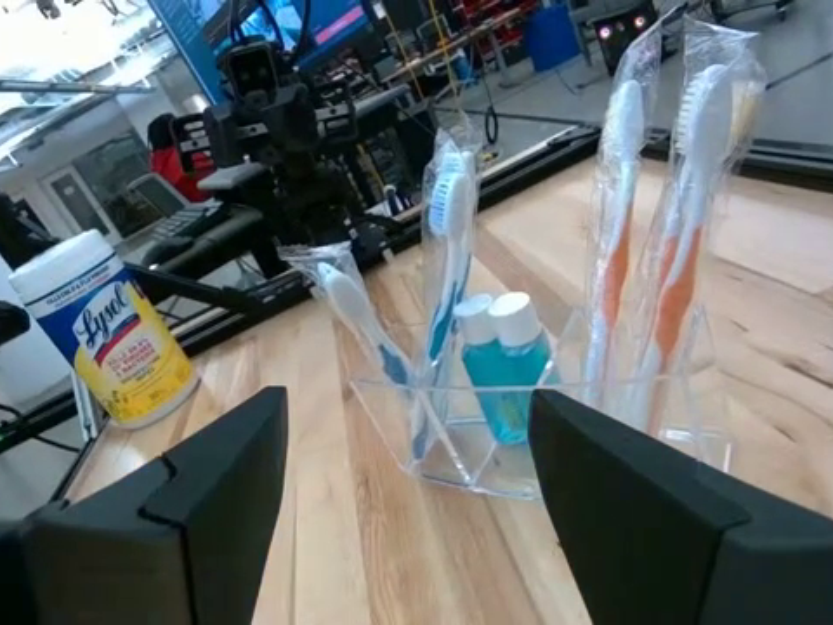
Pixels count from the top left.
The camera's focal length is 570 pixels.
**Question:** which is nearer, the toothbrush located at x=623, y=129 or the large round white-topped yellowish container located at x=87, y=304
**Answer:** toothbrush

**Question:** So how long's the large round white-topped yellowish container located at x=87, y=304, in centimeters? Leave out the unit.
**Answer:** 21.2

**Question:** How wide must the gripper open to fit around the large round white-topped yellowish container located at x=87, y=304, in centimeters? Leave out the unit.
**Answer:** 10.4

